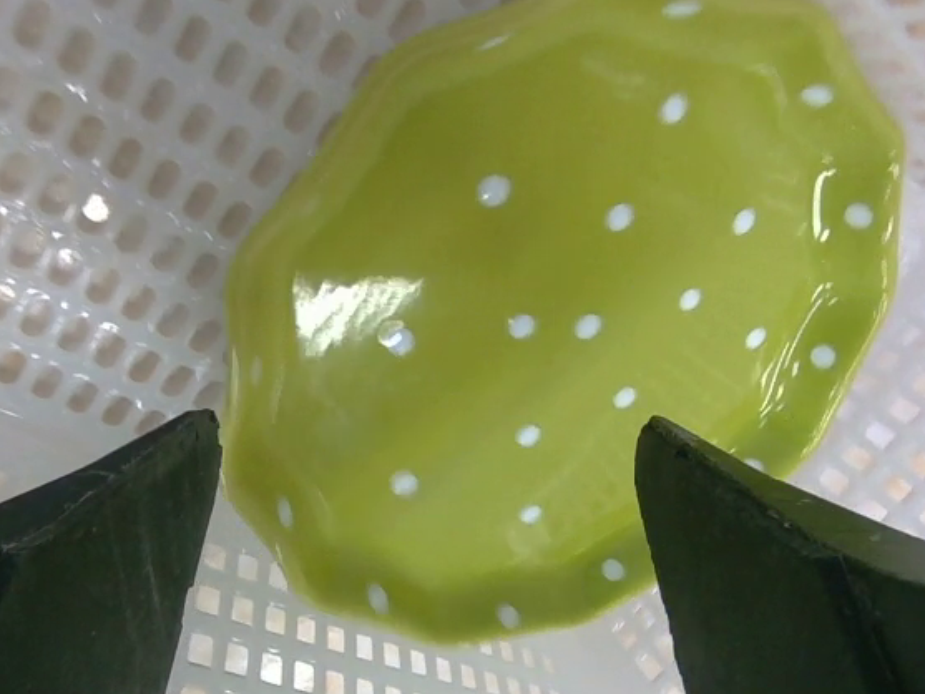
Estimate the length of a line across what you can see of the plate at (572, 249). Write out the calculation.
Physical span ≈ 19.0 cm
Opposite edges: (256, 528), (848, 56)
Apparent span = √((848 - 256)² + (528 - 56)²) = 757 px
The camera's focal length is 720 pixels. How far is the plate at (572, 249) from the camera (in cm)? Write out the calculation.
Distance = focal length · physical span / apparent span = 720 · 19.0 / 757 = 18.1 cm
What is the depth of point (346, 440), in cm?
19.0
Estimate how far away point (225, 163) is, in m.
0.172
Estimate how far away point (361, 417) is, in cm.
18.9
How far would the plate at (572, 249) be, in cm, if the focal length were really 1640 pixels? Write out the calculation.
Distance = focal length · physical span / apparent span = 1640 · 19.0 / 757 = 41.2 cm
